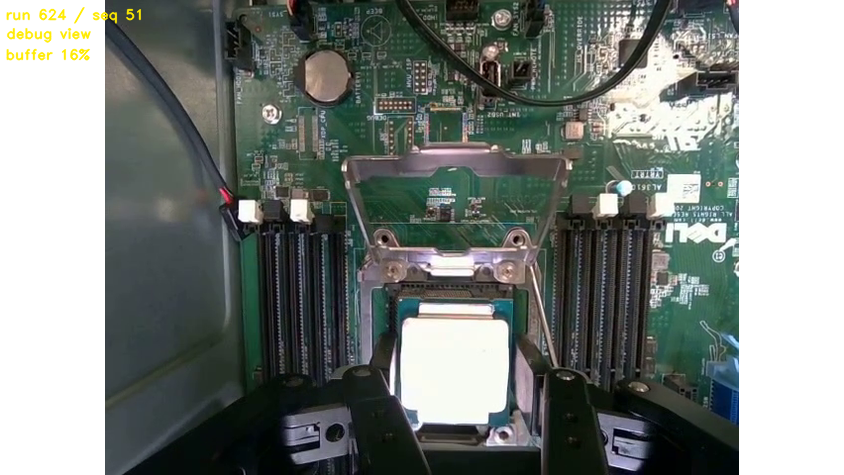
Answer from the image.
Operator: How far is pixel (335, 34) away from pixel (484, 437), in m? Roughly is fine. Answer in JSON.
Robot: {"value_m": 0.18}
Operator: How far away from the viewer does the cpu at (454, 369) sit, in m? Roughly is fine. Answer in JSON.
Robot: {"value_m": 0.15}
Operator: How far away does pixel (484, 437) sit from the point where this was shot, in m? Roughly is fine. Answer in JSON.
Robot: {"value_m": 0.17}
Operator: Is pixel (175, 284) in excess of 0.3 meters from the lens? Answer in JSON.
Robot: {"value": false}
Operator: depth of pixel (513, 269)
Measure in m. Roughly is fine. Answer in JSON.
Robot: {"value_m": 0.16}
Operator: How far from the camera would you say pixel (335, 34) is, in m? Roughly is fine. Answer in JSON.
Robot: {"value_m": 0.16}
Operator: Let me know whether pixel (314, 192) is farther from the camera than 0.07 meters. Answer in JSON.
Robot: {"value": true}
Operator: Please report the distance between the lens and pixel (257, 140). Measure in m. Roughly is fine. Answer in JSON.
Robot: {"value_m": 0.17}
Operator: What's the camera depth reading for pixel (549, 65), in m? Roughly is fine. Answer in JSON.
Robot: {"value_m": 0.16}
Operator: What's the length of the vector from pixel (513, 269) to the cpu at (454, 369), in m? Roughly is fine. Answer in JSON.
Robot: {"value_m": 0.05}
